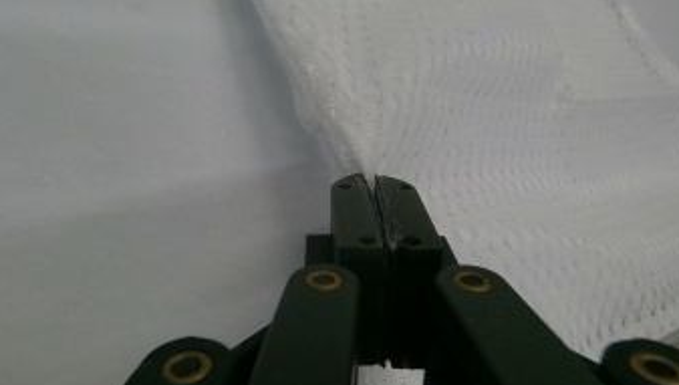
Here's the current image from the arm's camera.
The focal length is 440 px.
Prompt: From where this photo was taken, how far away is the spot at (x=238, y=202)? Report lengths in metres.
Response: 0.124 metres

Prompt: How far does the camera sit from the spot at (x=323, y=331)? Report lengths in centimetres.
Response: 6.3 centimetres

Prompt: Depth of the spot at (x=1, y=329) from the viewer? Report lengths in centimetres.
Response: 8.7 centimetres

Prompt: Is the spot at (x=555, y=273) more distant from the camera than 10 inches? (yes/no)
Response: no

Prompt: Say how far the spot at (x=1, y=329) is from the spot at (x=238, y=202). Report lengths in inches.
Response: 2.4 inches

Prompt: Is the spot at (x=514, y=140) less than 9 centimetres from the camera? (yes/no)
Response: no

